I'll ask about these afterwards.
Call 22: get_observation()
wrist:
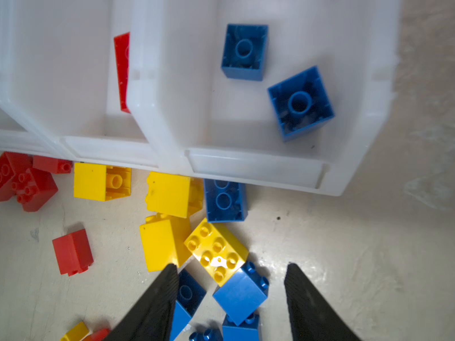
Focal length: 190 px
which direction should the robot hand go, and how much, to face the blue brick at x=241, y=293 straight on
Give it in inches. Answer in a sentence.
The alignment correction needed for the blue brick at x=241, y=293 in the end effector's frame is 0.3 inches to the right and 2.9 inches down.
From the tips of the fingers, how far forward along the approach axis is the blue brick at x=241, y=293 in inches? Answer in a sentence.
Depth-wise, along the approach, the blue brick at x=241, y=293 lies in front of the fingers by 1.5 inches.
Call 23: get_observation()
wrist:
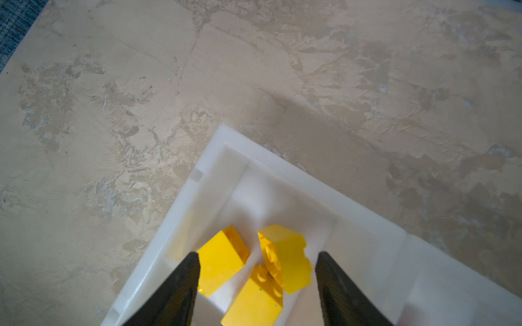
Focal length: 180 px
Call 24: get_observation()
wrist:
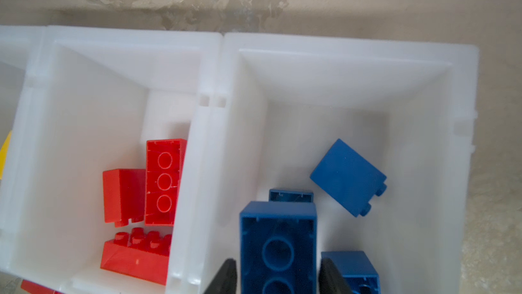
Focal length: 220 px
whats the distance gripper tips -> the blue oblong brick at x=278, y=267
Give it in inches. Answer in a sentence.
The gap between the jaw tips and the blue oblong brick at x=278, y=267 is about 0.5 inches.
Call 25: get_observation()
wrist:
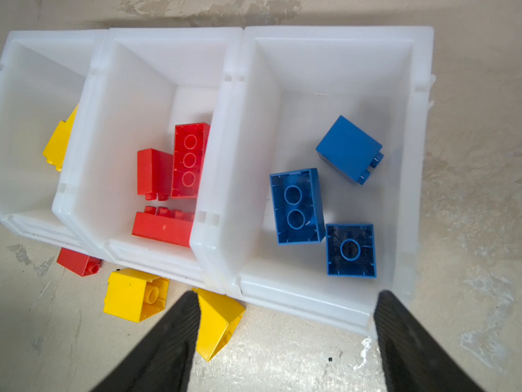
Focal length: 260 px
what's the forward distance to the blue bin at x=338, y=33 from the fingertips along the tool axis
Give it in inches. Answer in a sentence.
Along where the gripper points, the separation between its tips and the blue bin at x=338, y=33 is 4.6 inches.
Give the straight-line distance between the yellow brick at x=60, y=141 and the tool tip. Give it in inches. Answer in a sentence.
The distance separating the yellow brick at x=60, y=141 from the fingertips is 11.9 inches.
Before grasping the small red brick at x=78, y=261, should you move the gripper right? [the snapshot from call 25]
no
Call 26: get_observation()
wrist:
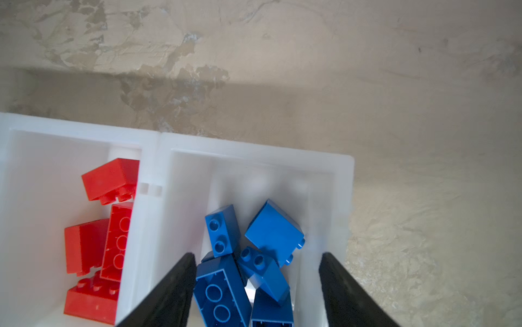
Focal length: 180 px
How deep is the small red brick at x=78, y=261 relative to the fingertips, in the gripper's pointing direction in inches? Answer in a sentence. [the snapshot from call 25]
The axial distance from the jaws to the small red brick at x=78, y=261 is 5.0 inches.
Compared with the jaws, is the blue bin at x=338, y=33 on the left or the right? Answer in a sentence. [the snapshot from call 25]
The blue bin at x=338, y=33 is positioned to the gripper's right.
